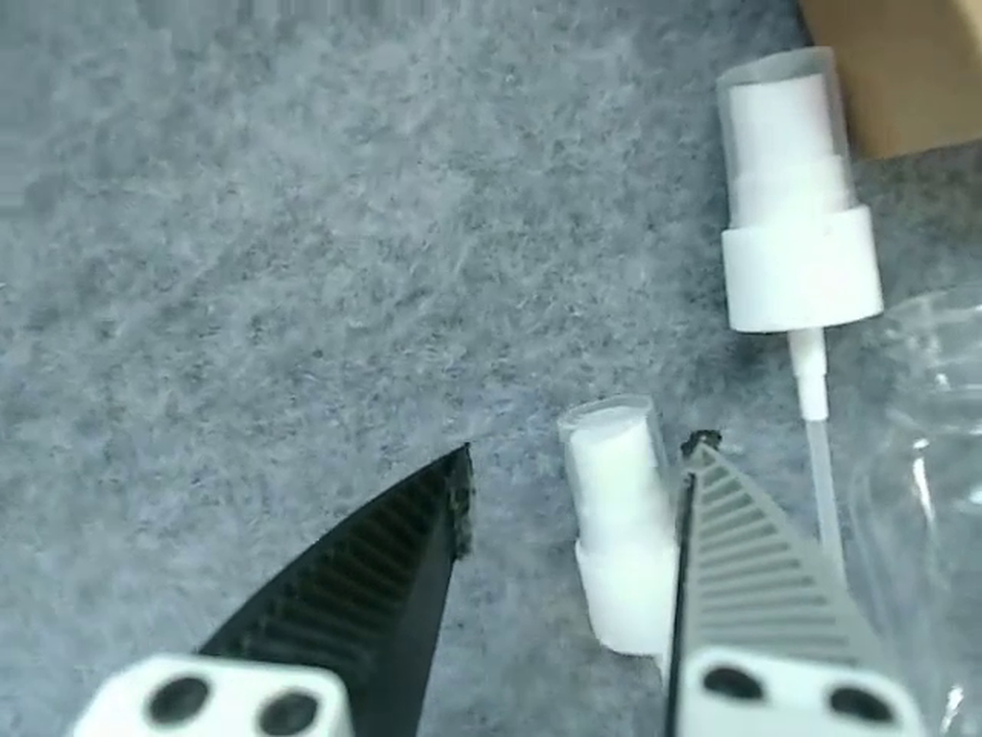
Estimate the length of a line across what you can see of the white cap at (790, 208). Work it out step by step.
Actual size: about 5.8 cm
Endpoints: (768, 57), (822, 420)
Size in the image = sqrt((822 - 768)^2 + (420 - 57)^2) = 367 px
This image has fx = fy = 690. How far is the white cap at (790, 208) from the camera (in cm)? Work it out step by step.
Distance from the camera = focal length * actual size / size in the image = 690 * 5.8 / 367 = 10.9 cm
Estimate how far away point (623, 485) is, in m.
0.120
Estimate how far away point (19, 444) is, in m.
0.147
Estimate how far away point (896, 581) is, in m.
0.134
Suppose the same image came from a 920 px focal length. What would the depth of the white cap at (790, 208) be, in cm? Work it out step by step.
Distance from the camera = focal length * actual size / size in the image = 920 * 5.8 / 367 = 14.5 cm
